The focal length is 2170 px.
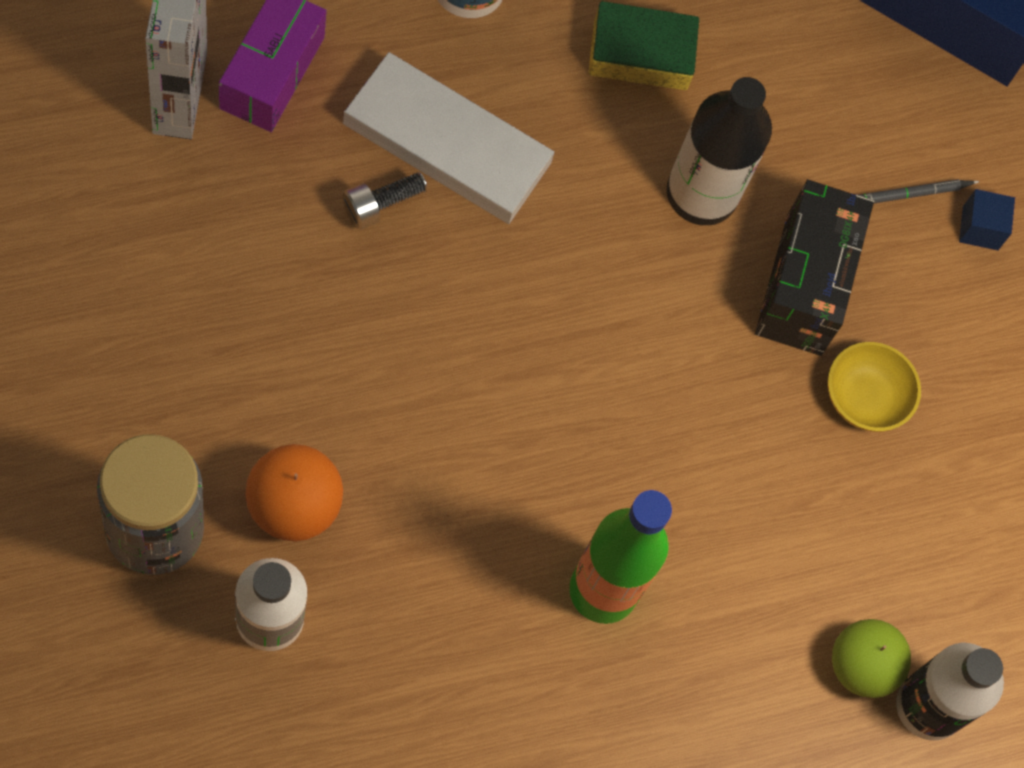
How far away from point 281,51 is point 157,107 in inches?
4.87

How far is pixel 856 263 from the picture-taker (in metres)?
1.908

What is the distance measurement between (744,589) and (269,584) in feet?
1.396

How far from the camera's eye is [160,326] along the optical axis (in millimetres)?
1891

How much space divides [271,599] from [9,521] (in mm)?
264

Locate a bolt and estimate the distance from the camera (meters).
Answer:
(375, 200), 1.929 meters

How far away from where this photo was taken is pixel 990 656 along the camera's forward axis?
5.654ft

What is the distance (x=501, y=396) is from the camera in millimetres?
1906

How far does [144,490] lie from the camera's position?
169.7 cm

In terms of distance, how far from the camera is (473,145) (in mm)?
1962

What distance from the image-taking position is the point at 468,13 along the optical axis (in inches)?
79.89

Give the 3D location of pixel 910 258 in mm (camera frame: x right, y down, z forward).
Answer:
(368, -116, 2003)

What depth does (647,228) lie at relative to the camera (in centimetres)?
198.2

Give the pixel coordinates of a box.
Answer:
[814,268]

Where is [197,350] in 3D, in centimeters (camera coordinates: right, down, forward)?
(-27.4, -2.9, 188.8)

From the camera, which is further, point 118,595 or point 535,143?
point 535,143

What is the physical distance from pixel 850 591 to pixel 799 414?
0.166 metres

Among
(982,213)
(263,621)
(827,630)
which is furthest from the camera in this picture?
(982,213)

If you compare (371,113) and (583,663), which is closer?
(583,663)
